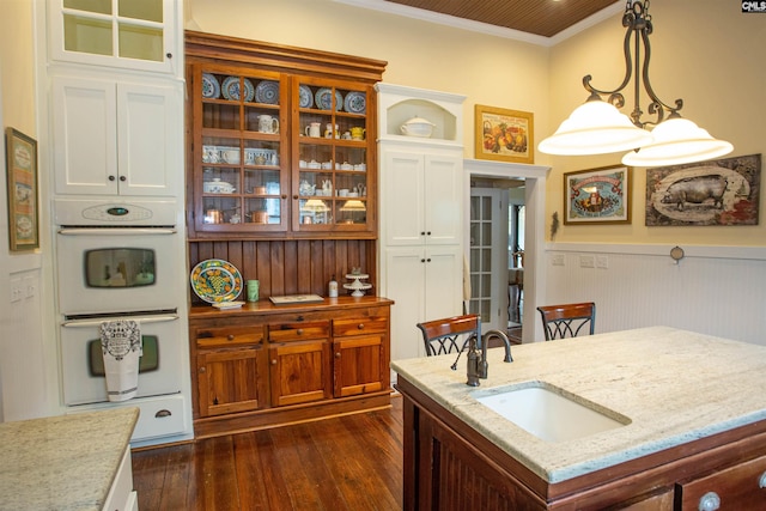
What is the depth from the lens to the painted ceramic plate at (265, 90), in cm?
312.3
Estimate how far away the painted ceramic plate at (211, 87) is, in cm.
298.0
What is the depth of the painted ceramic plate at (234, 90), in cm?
304.1
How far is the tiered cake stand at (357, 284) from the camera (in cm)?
344.5
